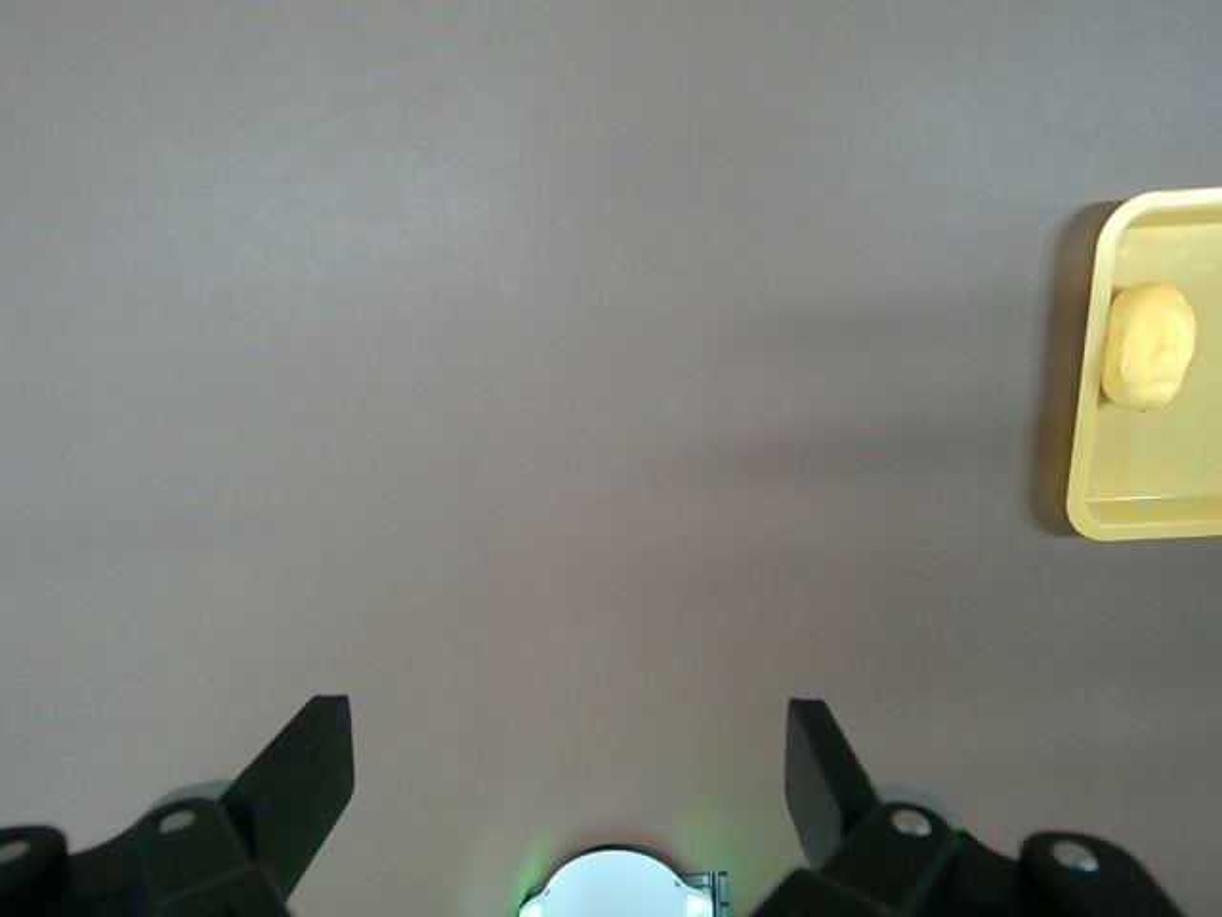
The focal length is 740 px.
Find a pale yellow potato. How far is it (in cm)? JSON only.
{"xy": [1152, 325], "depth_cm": 52.7}
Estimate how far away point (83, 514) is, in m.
0.60
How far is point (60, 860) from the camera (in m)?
0.10
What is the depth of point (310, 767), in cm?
13.1
